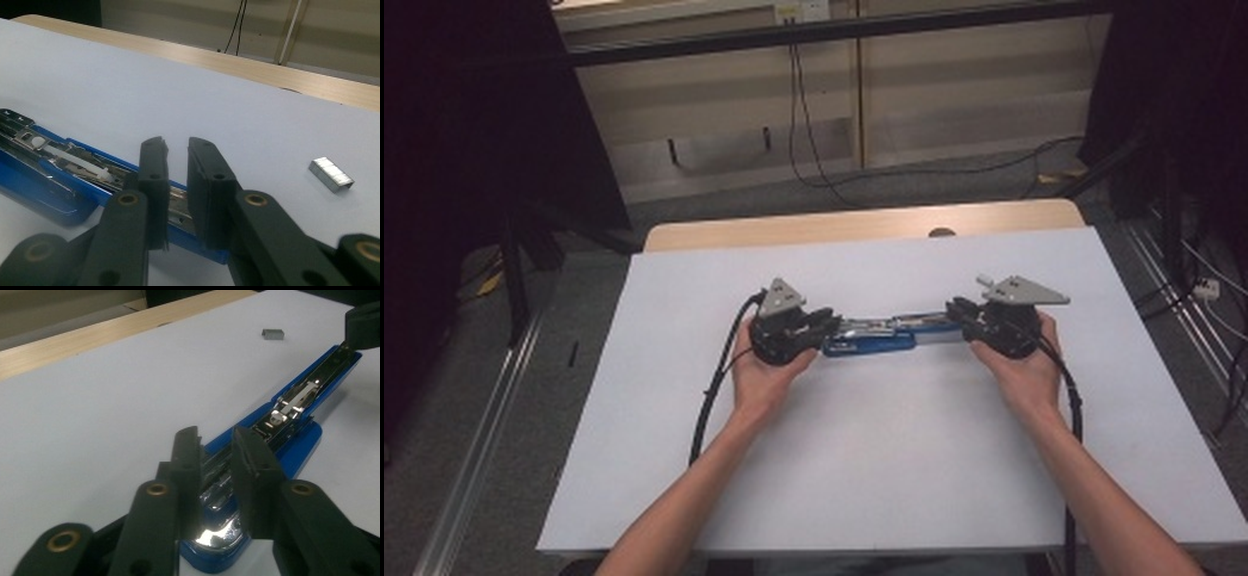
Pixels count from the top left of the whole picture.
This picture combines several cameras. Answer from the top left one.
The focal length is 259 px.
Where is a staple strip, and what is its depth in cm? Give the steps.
Location: (333, 175)
Endpoints: (322, 182), (338, 166)
Apparent size = √((338 − 322)² + (182 − 166)²) = 23 px
Physical size ≈ 1.5 cm
Distance = focal length × physical size / apparent size = 259 × 1.5 / 23 = 16.9 cm
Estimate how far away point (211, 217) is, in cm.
7.4
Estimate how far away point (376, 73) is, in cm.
112.6
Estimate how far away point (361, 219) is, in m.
0.15
